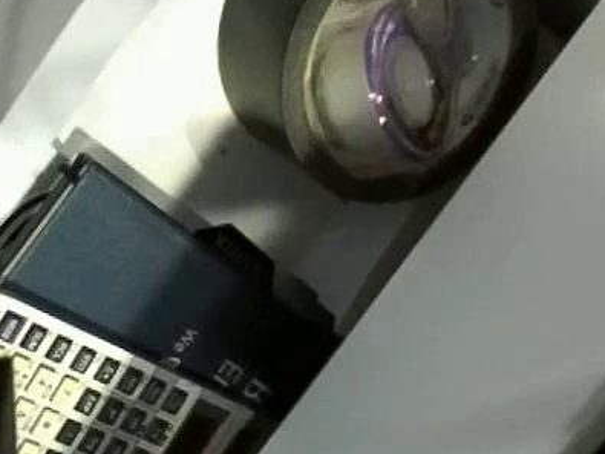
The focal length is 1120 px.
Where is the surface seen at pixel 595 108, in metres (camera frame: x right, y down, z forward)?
(0.080, -0.033, 0.335)

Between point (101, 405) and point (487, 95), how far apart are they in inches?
6.60

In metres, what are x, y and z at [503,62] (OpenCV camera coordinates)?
(0.065, -0.055, 0.395)

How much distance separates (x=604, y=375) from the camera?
288 millimetres

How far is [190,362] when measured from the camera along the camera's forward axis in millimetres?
408

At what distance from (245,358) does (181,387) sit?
32 mm

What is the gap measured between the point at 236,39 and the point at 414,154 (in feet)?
0.240

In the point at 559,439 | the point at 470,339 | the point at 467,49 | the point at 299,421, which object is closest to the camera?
the point at 559,439

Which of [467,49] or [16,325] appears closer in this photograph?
[16,325]

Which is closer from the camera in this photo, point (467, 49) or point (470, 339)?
point (470, 339)

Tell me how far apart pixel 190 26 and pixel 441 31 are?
0.084m

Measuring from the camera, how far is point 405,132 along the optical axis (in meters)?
0.372

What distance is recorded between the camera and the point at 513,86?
0.398 meters

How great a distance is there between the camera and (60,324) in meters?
0.368

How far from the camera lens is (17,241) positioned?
36.9cm

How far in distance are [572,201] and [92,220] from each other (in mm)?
152

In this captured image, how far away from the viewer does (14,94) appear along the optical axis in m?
0.300

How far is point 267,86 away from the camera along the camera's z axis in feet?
1.263

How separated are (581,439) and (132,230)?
16.8 cm

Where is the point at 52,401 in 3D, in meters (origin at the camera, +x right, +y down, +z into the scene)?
(-0.085, 0.060, 0.375)

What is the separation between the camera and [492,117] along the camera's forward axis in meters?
0.395

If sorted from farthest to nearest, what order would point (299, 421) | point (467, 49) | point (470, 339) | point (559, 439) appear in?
point (467, 49)
point (299, 421)
point (470, 339)
point (559, 439)

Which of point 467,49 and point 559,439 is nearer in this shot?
point 559,439
